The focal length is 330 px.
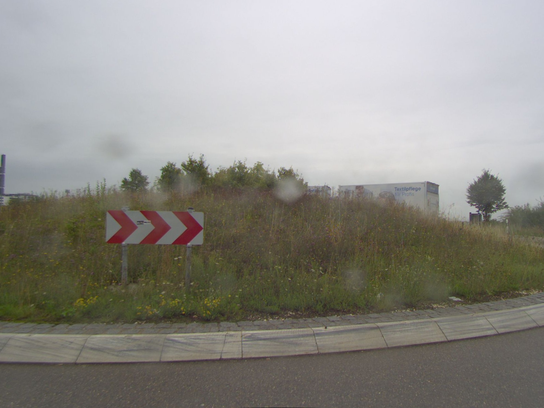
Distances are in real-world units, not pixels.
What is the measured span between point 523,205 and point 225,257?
32957 millimetres

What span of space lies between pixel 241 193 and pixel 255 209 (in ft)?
3.72

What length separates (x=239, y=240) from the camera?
263 inches

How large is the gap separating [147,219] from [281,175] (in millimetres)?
11081

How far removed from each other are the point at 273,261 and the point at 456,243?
15.4ft

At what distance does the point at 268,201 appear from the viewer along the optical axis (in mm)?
9762

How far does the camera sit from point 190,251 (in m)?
7.14

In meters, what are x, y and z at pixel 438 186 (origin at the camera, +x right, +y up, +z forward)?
(12.39, 1.22, 24.62)

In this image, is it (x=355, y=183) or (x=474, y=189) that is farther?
(x=474, y=189)

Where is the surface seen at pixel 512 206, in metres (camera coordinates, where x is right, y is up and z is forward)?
(22.07, -0.20, 30.21)

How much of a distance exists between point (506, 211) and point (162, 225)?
1316 inches

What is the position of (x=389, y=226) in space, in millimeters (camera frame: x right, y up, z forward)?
(3310, -621, 9341)

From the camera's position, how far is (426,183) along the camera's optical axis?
23.0m

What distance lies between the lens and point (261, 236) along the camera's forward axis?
7445mm

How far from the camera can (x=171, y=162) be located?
48.2 feet

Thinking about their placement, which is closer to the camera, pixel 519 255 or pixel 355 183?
pixel 519 255

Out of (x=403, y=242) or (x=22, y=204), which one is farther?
(x=22, y=204)

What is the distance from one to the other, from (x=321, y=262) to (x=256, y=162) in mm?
10172

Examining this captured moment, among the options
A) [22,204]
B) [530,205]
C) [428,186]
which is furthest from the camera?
[530,205]

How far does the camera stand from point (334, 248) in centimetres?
687

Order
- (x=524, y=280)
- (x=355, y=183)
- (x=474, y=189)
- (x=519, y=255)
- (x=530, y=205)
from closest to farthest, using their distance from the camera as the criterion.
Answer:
(x=524, y=280) → (x=519, y=255) → (x=355, y=183) → (x=530, y=205) → (x=474, y=189)

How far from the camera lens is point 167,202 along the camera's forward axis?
18.0 feet

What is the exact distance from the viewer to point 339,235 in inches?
280
